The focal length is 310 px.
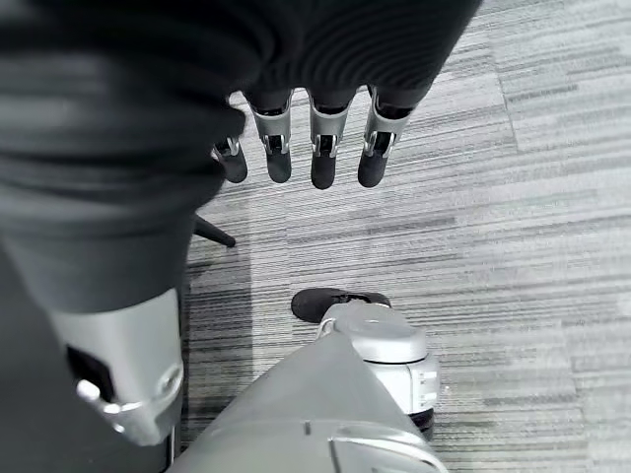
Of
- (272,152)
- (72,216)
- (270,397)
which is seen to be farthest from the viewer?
(272,152)

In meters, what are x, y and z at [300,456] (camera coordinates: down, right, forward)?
(0.066, 0.000, 0.101)

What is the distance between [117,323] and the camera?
69 mm

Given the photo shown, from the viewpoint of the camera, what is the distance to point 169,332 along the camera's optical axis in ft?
0.262

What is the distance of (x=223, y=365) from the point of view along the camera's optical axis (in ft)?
1.986

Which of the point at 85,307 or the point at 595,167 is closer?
the point at 85,307

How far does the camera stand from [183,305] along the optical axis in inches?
25.67

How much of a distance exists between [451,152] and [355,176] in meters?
0.179

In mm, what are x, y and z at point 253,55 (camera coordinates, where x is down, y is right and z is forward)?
(-41, -10, 66)

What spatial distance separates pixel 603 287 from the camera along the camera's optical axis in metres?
0.487

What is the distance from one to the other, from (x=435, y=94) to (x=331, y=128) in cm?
58.2

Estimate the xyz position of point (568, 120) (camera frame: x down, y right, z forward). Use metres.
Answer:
(-0.230, 0.471, 0.545)

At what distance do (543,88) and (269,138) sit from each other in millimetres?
656

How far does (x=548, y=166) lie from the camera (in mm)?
538

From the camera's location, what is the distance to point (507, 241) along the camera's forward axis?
1.738 feet

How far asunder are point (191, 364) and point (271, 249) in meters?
0.278

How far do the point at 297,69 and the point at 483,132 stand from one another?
621 millimetres

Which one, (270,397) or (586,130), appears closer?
(270,397)

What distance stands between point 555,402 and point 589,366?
0.076 m

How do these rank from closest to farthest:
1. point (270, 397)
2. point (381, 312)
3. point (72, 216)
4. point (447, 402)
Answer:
point (72, 216), point (270, 397), point (381, 312), point (447, 402)

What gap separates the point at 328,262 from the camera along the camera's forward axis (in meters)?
0.594

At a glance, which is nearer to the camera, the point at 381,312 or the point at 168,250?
the point at 168,250

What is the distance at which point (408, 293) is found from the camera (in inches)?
21.61
